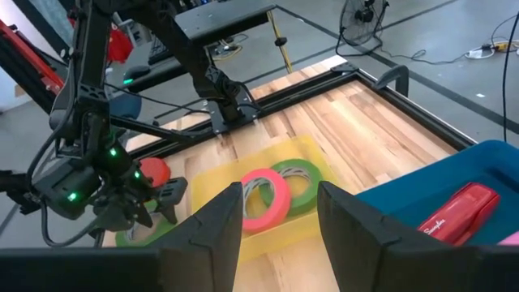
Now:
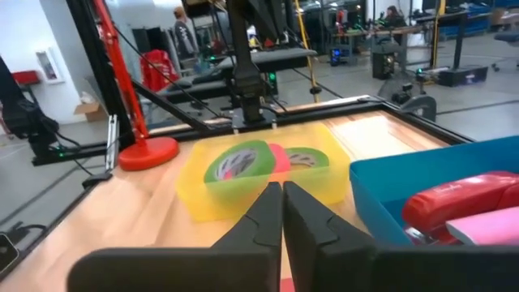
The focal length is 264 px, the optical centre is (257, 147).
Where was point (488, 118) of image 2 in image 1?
[447, 18]
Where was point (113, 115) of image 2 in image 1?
hidden
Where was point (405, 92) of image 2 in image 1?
[368, 8]
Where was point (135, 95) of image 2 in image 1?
hidden
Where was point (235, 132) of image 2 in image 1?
[219, 137]
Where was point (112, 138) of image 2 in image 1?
hidden
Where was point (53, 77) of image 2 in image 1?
out of view
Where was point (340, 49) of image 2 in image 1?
out of view
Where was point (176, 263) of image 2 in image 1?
on the gripper
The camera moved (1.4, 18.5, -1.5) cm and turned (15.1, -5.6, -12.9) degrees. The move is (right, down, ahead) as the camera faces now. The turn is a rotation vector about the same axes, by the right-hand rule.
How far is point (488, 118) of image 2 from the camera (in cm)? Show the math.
Same point in image 1: (447, 18)
Lens distortion: small
Corrected for the turn = (447, 18) rotated by (-15.1, 5.6, 12.9) degrees = (491, 136)
Parallax in y = 136 − 118 = 18 px
Pixels from centre = 136 − 147 = -11 px
Depth = (focal length × move down − pixels from centre × move ahead) ÷ parallax = (264 × 18.5 − (-11) × (-1.5)) ÷ 18 = (4884 − 16.5) ÷ 18 = 4867.5 ÷ 18 = 270.4 cm
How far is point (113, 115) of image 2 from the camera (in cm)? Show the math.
Same point in image 1: hidden, so can't triangulate
Depth ≈ 70.1 cm
